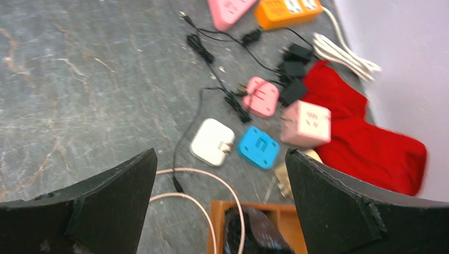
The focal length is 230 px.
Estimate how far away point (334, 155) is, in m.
0.395
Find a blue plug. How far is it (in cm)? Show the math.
Location: (258, 148)
Opposite edges: (242, 138), (276, 158)
Size in the image = sqrt((276 - 242)^2 + (158 - 138)^2) = 39 px
Real size ≈ 6.8 cm
Distance = focal length * real size / size in the image = 230 * 6.8 / 39 = 40.1 cm
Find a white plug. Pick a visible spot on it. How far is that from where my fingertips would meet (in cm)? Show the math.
Where the fingertips would meet: at (220, 153), depth ≈ 15.0 cm
White plug: at (212, 142), depth ≈ 35.2 cm
Forward = object depth - fingertip depth = 35.2 - 15.0 = 20.2 cm
Right of the fingertips ≈ -1.5 cm
Down from the fingertips ≈ 0.6 cm
Total distance = sqrt(forward^2 + right^2 + down^2) = sqrt(20.2^2 + (-1.5)^2 + 0.6^2) = 20.3 cm
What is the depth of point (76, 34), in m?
0.342
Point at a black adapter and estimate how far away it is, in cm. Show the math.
Location: (294, 92)
Opposite edges: (281, 103), (303, 83)
Size in the image = sqrt((303 - 281)^2 + (103 - 83)^2) = 30 px
Real size ≈ 5.4 cm
Distance = focal length * real size / size in the image = 230 * 5.4 / 30 = 41.4 cm
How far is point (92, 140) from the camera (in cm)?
31.2
